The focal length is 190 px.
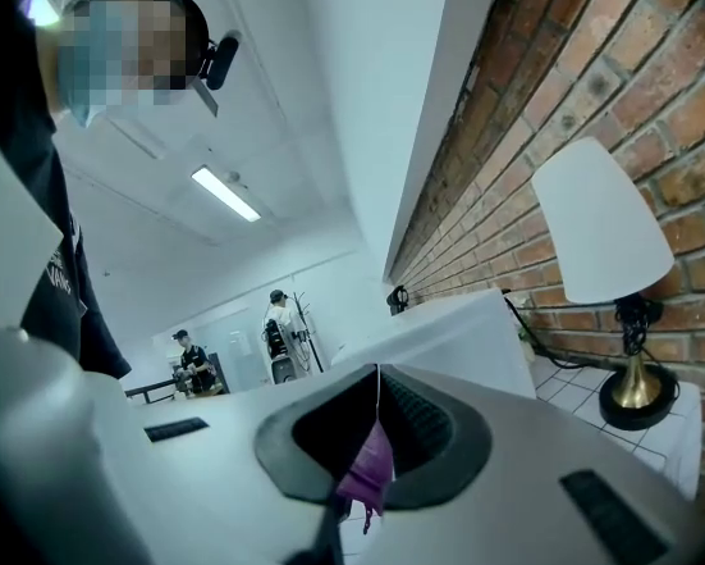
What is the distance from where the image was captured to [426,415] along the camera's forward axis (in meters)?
0.07

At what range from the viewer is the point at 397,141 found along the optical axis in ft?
1.76

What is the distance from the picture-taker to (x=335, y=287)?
3.24 m

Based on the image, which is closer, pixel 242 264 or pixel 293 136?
pixel 293 136

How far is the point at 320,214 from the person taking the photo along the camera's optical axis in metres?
3.41

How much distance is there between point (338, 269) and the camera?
10.692 ft

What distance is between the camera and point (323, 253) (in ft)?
10.90

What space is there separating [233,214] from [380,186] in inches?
113.78

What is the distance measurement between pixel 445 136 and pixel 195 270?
483.0 centimetres

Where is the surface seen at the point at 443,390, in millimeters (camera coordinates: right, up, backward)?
(39, -48, -73)

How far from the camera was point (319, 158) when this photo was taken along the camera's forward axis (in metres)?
2.25

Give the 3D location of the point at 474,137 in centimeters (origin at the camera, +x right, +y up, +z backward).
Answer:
(31.3, 38.2, -37.1)

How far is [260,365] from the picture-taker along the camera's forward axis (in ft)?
10.76

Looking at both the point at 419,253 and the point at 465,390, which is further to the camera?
the point at 419,253

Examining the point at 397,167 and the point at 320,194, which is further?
the point at 320,194

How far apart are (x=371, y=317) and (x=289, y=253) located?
5.982 feet

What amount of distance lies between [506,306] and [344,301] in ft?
9.75
